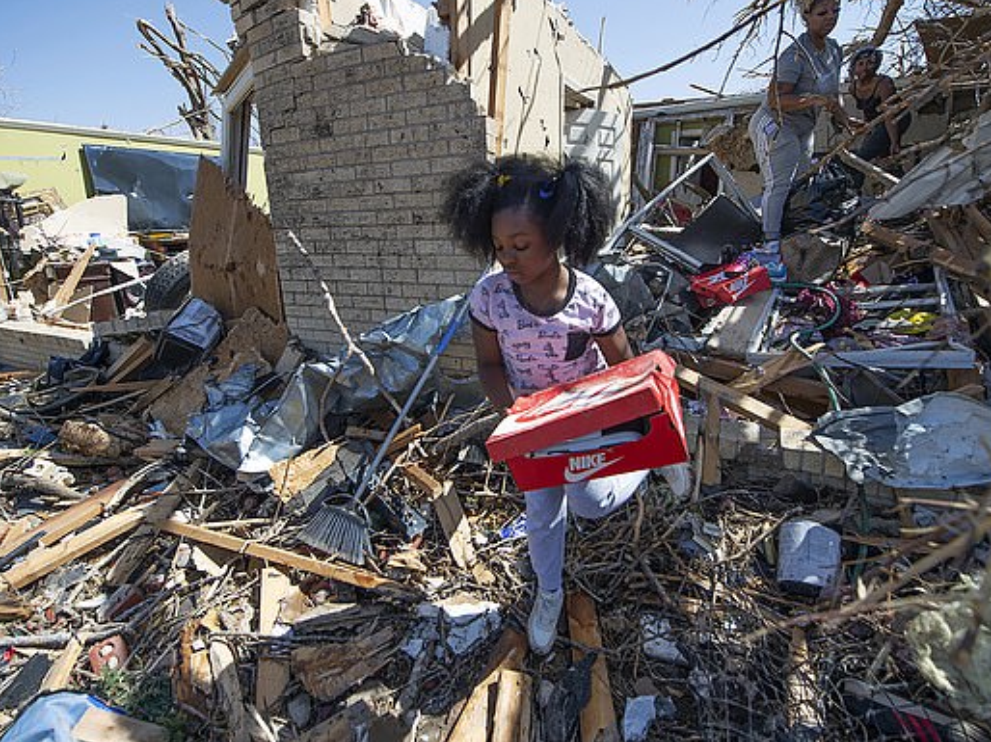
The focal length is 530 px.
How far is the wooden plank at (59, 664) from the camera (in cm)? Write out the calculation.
Edge pixels: (77, 638), (47, 691)
Physical size ≈ 28.5 cm
Size in the image = sqrt((77 - 47)^2 + (691 - 638)^2) = 61 px
Depth = focal length * physical size / size in the image = 530 * 28.5 / 61 = 247.6 cm
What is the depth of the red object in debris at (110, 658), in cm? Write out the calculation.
Edge pixels: (87, 662), (128, 648)
Physical size ≈ 20.5 cm
Size in the image = sqrt((128 - 87)^2 + (662 - 648)^2) = 43 px
Depth = focal length * physical size / size in the image = 530 * 20.5 / 43 = 252.7 cm
